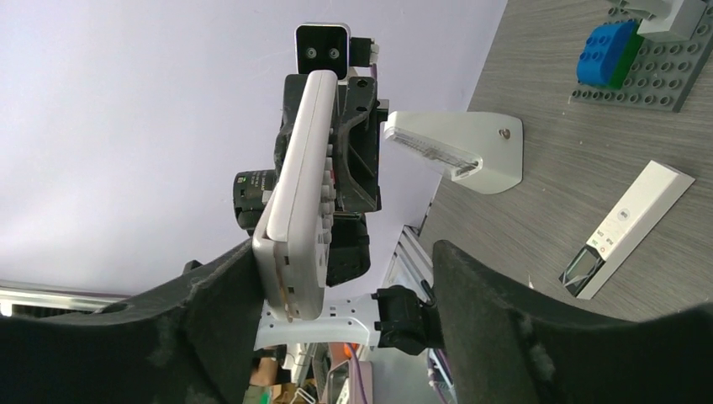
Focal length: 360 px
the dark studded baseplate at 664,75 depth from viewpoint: 351mm
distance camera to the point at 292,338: 512mm
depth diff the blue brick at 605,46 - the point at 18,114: -242mm
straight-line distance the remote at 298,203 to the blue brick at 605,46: 408mm
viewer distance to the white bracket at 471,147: 512mm
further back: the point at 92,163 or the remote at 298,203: the point at 92,163
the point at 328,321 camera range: 516mm
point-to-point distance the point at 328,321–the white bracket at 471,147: 319mm
